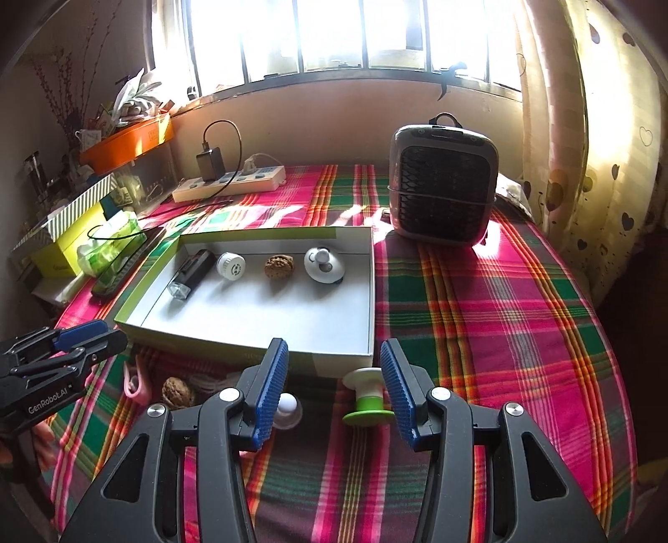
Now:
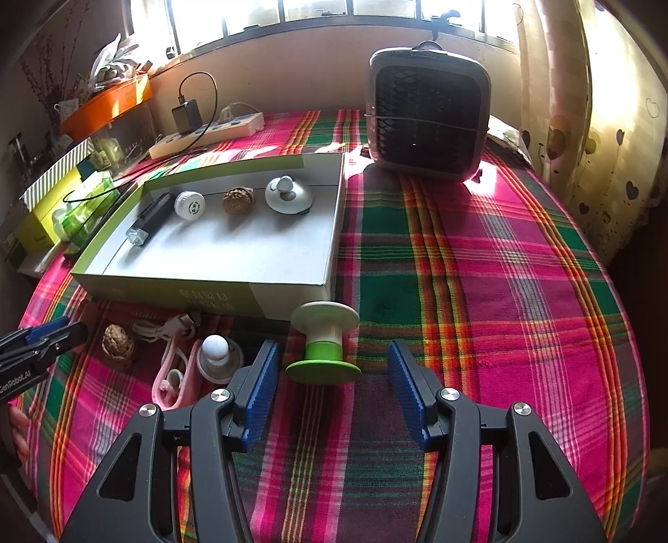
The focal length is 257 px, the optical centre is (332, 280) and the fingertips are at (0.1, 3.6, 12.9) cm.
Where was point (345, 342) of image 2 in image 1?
[384, 395]
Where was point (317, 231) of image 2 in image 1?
[353, 301]
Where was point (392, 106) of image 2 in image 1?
[413, 183]
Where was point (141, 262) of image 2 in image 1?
[186, 316]
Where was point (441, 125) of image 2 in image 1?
[455, 202]
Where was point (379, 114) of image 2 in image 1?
[402, 190]
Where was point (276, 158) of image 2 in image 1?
[310, 227]
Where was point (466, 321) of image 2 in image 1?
[472, 373]
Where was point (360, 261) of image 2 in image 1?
[389, 327]
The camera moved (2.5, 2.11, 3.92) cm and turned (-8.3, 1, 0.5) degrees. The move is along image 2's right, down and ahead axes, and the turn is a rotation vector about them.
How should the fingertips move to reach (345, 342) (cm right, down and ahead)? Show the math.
In image 1: (384, 395)
Lens distortion: too large to triangulate
Depth by eye ≈ 13.4 cm
Right of the camera = (x - centre x) * depth / focal length = (345 - 332) * 13.4 / 257 = 0.7 cm
Down from the camera = (y - centre y) * depth / focal length = (342 - 280) * 13.4 / 257 = 3.2 cm
Offset = (right, down, depth) - fingertips = (0.7, 3.2, 13.4) - (0.1, 3.6, 12.9) = (0.6, -0.4, 0.5) cm
Between the fingers? maybe
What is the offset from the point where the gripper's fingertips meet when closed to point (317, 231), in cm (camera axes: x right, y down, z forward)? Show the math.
In image 1: (353, 301)
Lens distortion: small
Corrected for the turn = (353, 301) rotated by (8.3, -1, -0.5) degrees = (348, 264)
Shift in y = 264 - 231 = 33 px
Pixels from centre = 264 - 280 = -16 px
Depth = (focal length * move down - pixels from centre * move ahead) / shift = (257 * 2.11 - (-16) * 3.92) / 33 = (542.27 - (-62.72)) / 33 = 604.99 / 33 = 18.3 cm
Right of the camera = (x - centre x) * depth / focal length = (317 - 332) * 18.3 / 257 = -1.1 cm
Down from the camera = (y - centre y) * depth / focal length = (231 - 280) * 18.3 / 257 = -3.5 cm
Offset = (right, down, depth) - fingertips = (-1.1, -3.5, 18.3) - (0.1, 3.6, 12.9) = (-1.2, -7.1, 5.4) cm
Between the fingers? no
